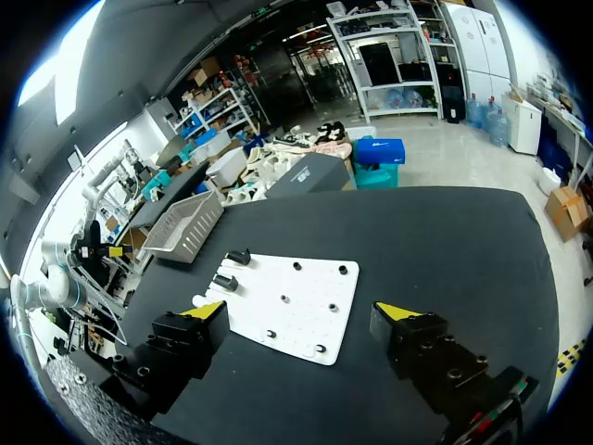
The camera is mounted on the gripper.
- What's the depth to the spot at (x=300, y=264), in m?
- About 0.3 m
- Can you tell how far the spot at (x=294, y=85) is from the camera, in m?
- About 3.5 m
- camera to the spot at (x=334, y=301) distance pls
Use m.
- About 0.3 m
